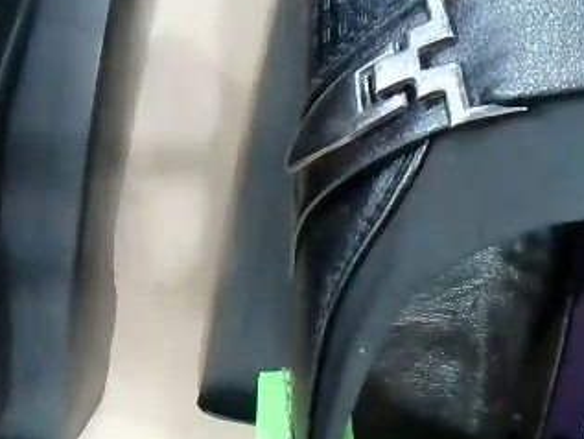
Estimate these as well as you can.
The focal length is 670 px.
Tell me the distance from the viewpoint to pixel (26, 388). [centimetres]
20

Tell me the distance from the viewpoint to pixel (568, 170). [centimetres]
8

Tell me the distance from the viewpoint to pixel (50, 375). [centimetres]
20

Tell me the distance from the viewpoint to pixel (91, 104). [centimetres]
18

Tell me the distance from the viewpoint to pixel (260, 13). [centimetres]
27

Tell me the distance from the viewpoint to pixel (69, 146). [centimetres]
19

